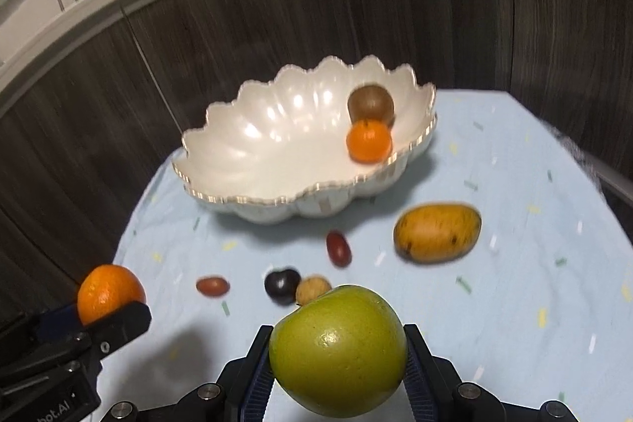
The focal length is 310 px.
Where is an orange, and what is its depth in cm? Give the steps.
Pixel: (370, 136)
Endpoints: (346, 141), (392, 141)
Size in the image = 392 - 346 = 46 px
Physical size ≈ 4.6 cm
Distance from the camera = focal length × physical size / size in the image = 310 × 4.6 / 46 = 31.0 cm
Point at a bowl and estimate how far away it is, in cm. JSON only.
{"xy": [267, 156], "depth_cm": 36.0}
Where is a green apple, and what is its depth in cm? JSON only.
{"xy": [339, 352], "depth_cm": 8.4}
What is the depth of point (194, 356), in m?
0.222
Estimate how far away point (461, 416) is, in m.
0.066
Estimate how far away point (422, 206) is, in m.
0.231
